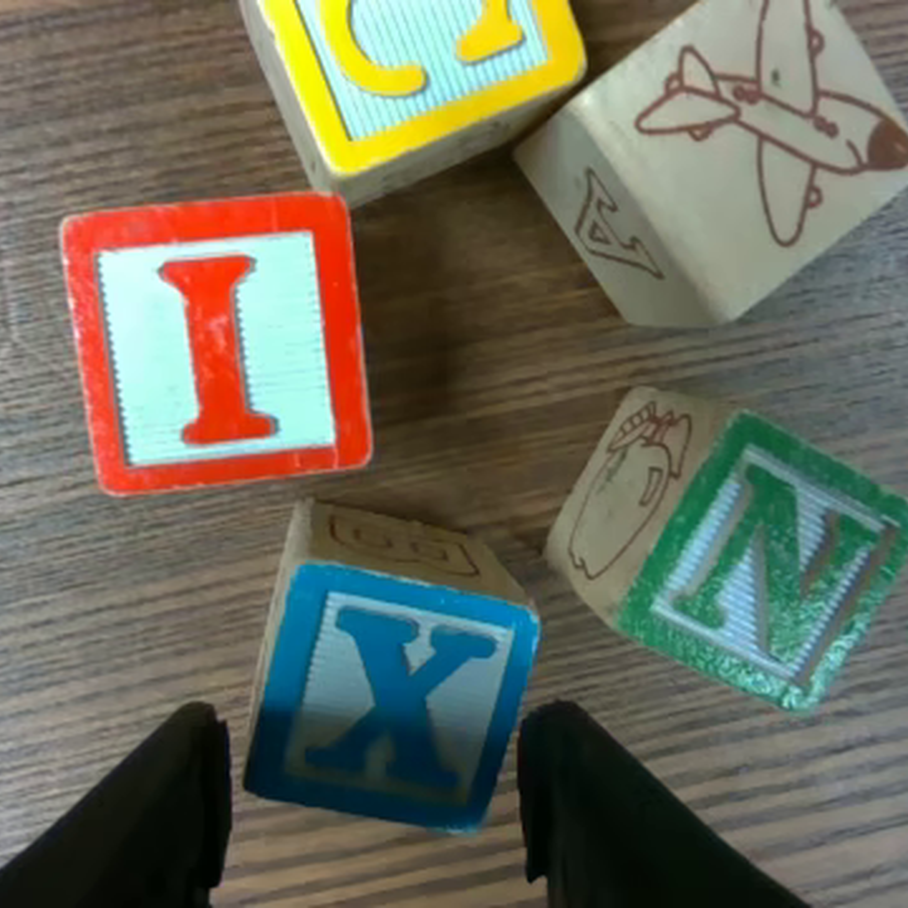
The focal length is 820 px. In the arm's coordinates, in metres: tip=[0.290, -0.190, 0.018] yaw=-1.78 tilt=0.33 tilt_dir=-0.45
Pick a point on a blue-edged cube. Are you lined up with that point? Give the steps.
Blue-edged cube: at (399, 644)
Spot straight below the gripper: (377, 745)
Error right in the picture ≈ 0.002 m
Error up in the picture ≈ 0.013 m
Picture right, in the arm's axes = (cos(yaw), sin(yaw)) = (cos(-1.78), sin(-1.78)) = (-0.208, -0.978)
Picture up, in the arm's axes = (-sin(yaw), cos(yaw)) = (0.978, -0.208)
Move = error right × picture right + error up × picture up = 0.002 × (-0.208, -0.978) + 0.013 × (0.978, -0.208) = (0.012, -0.005) m
Goal = tip + move = (0.290, -0.190) + (0.012, -0.005) = (0.302, -0.195) m
Distance to move = √(0.012² + (-0.005)²) = 0.013 m
Lined up (within 0.02 m)? 0.013 < 0.02, so yes
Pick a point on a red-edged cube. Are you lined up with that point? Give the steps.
Red-edged cube: at (210, 281)
Spot straight below the gripper: (377, 745)
Error right in the picture ≈ -0.017 m
Error up in the picture ≈ 0.053 m
Picture right, in the arm's axes = (cos(yaw), sin(yaw)) = (cos(-1.78), sin(-1.78)) = (-0.208, -0.978)
Picture up, in the arm's axes = (-sin(yaw), cos(yaw)) = (0.978, -0.208)
Move = error right × picture right + error up × picture up = -0.017 × (-0.208, -0.978) + 0.053 × (0.978, -0.208) = (0.055, 0.006) m
Goal = tip + move = (0.290, -0.190) + (0.055, 0.006) = (0.345, -0.184) m
Distance to move = √(0.055² + 0.006²) = 0.055 m
Lined up (within 0.02 m)? 0.055 ≥ 0.02, so no
